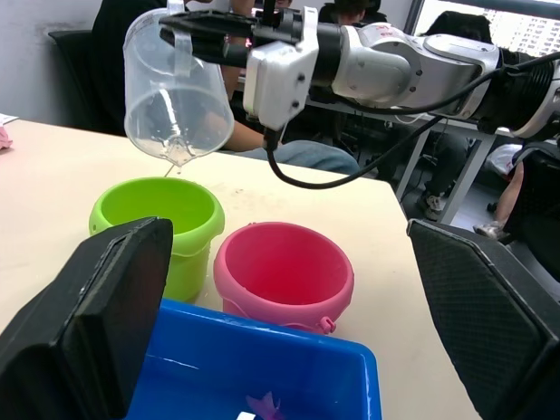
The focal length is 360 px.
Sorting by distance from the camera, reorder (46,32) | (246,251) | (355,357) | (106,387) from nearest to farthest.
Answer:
(106,387)
(355,357)
(246,251)
(46,32)

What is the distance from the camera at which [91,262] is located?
67mm

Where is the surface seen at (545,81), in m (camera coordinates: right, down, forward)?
(0.206, -0.099, 0.270)

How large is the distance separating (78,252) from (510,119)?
334 millimetres

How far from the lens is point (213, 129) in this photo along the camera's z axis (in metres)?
0.34

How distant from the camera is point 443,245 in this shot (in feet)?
0.27

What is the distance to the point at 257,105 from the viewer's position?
235mm

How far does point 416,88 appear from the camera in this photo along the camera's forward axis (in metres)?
0.28

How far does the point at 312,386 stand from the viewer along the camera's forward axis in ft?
0.79

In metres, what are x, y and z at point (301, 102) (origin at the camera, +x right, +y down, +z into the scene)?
(0.015, -0.076, 0.254)

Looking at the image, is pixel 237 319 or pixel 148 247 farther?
pixel 237 319

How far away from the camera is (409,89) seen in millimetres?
283

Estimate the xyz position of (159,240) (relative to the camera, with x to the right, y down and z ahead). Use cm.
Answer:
(-2.9, 0.7, 8.7)

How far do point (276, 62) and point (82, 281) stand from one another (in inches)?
7.46

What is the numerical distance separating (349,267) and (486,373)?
0.23m

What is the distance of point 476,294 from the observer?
68 millimetres

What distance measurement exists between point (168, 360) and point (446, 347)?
23.0 centimetres

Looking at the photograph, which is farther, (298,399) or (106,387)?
(298,399)

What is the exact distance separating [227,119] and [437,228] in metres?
0.28

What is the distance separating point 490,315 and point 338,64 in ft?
0.81

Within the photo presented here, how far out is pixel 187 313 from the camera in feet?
0.77

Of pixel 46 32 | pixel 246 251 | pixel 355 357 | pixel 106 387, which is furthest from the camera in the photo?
pixel 46 32

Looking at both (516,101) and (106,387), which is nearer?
(106,387)
